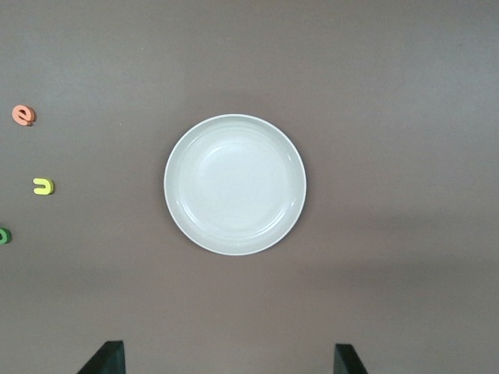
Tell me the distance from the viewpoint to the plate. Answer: 51.2 cm
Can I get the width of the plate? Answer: 19.6 cm
